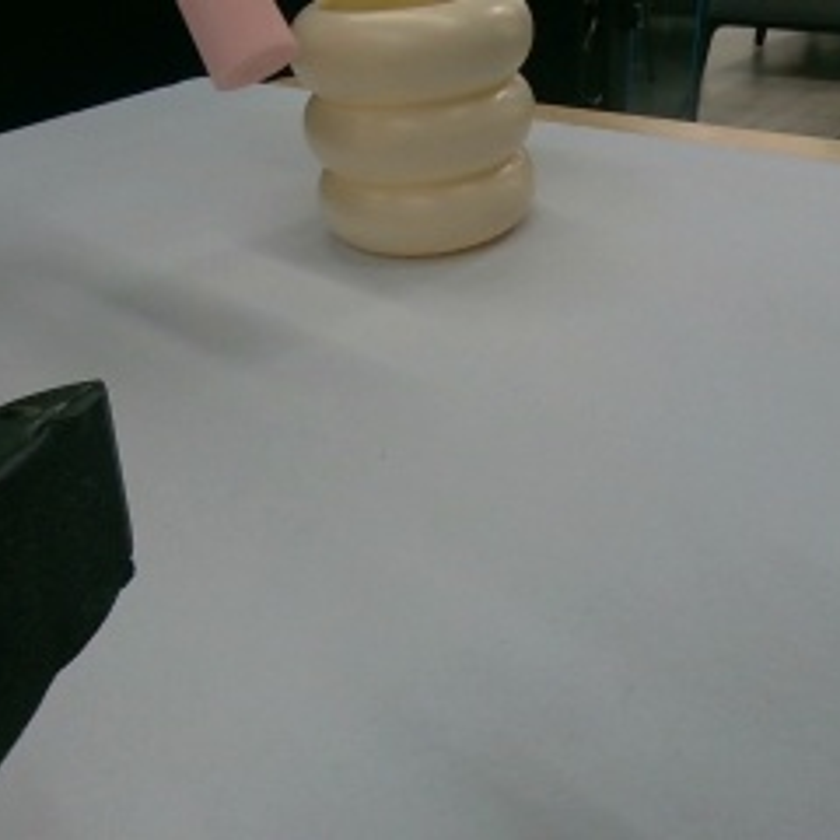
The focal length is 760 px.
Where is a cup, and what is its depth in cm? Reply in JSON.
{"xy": [418, 120], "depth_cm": 30.1}
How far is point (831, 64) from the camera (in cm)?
324.8
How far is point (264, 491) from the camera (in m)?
0.220
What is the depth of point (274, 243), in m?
0.370
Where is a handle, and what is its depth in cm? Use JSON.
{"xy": [236, 40], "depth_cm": 24.4}
